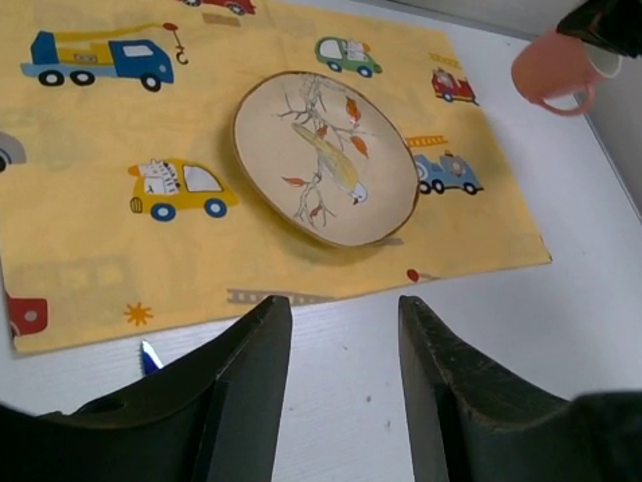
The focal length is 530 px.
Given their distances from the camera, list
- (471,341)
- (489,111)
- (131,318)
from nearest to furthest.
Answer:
(131,318)
(471,341)
(489,111)

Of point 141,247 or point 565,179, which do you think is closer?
point 141,247

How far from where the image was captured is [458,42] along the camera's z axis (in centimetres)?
75.9

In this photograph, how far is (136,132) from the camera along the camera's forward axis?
17.80 inches

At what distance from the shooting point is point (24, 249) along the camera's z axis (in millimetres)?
375

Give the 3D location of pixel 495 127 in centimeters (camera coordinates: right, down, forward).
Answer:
(23.9, -15.5, 70.3)

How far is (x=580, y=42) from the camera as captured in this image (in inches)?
20.68

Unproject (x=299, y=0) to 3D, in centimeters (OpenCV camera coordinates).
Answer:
(-2.5, -28.9, 63.8)

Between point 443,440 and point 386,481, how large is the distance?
1.260 ft

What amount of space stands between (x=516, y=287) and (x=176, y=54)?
16.88 inches

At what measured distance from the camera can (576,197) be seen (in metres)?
0.721

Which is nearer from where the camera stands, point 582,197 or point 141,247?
point 141,247

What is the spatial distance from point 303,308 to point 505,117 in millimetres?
451

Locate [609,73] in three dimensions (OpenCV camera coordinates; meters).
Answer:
(0.304, -0.178, 0.533)

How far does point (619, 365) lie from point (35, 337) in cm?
60.4

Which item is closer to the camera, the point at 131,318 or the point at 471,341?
the point at 131,318

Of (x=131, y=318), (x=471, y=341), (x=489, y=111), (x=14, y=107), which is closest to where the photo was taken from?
(x=131, y=318)

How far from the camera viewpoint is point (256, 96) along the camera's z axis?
0.511 metres

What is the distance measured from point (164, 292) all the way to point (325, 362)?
0.139 metres

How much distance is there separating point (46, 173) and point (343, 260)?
0.250 metres

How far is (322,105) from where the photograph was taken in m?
0.556

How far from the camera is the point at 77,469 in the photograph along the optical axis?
0.048 metres

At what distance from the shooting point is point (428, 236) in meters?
0.553
